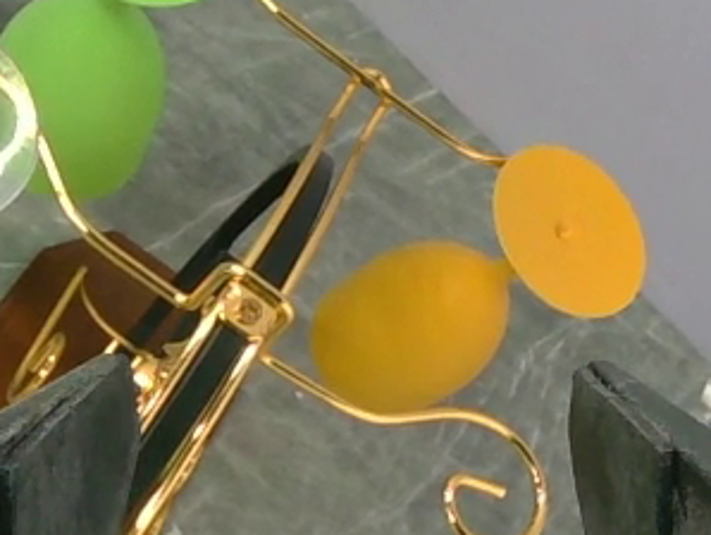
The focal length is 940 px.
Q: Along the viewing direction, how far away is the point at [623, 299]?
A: Maybe 0.371 m.
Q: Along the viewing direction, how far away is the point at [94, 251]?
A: Maybe 0.545 m.
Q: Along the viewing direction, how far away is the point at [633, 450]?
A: Maybe 0.112 m.
